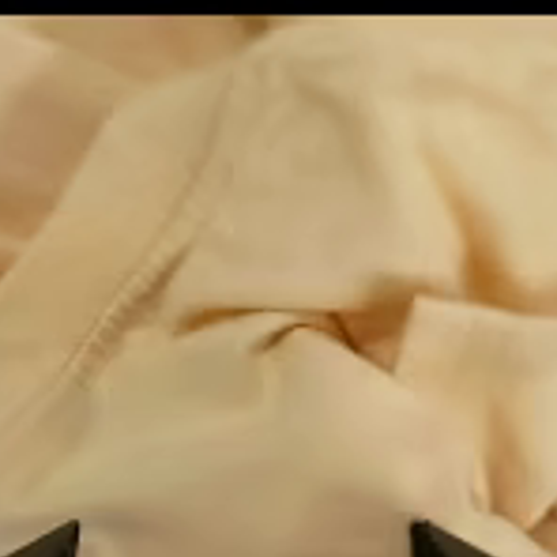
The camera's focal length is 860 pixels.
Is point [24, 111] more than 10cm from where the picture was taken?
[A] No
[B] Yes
B
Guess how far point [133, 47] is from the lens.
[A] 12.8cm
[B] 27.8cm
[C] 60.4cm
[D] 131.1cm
B
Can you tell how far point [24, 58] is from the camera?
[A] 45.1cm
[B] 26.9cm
B
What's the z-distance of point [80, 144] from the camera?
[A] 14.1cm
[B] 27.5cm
B
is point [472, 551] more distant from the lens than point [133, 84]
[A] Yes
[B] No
B
